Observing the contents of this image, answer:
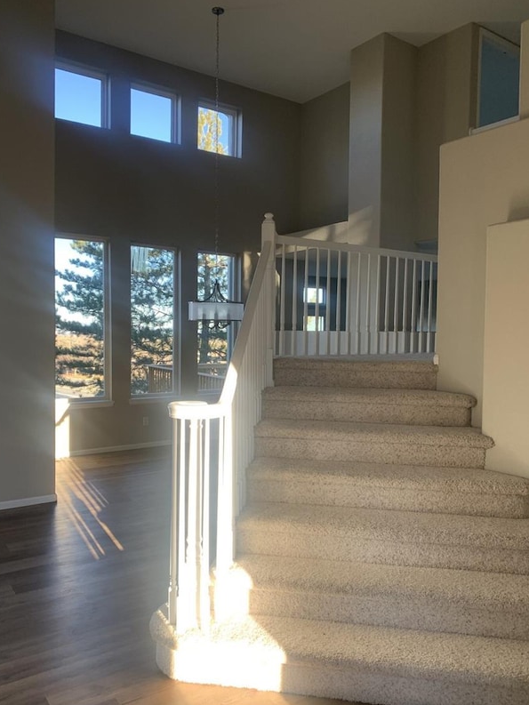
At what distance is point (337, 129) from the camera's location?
8.42 meters

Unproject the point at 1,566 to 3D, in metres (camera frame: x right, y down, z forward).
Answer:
(-1.68, 1.37, 3.51)

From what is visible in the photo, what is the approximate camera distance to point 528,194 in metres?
3.31

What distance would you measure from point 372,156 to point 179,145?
2.75 m

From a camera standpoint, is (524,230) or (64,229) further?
(64,229)

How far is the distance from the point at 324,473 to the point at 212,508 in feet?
5.82

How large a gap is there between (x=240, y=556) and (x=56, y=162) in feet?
19.0

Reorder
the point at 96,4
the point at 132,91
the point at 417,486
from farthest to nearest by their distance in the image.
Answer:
the point at 132,91 > the point at 96,4 > the point at 417,486

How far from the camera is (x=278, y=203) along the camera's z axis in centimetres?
883

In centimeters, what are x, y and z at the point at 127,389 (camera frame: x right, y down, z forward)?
(-183, 50, 738)

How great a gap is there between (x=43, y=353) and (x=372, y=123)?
192 inches

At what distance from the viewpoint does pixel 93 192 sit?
7.04 meters

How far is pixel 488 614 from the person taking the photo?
2411 millimetres

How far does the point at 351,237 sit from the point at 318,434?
176 inches

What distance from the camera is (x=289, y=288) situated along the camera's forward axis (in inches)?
350

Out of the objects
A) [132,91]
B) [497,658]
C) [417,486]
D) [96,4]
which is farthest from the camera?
[132,91]

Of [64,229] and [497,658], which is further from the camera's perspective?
[64,229]

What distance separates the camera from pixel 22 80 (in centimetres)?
464

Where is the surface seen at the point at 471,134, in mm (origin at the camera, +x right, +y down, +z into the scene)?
(1413, -1484, 3747)

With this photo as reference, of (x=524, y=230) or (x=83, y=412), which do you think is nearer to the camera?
(x=524, y=230)

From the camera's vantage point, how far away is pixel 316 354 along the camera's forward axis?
15.4 ft

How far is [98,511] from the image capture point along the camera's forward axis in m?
4.62

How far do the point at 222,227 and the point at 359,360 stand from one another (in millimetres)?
4482
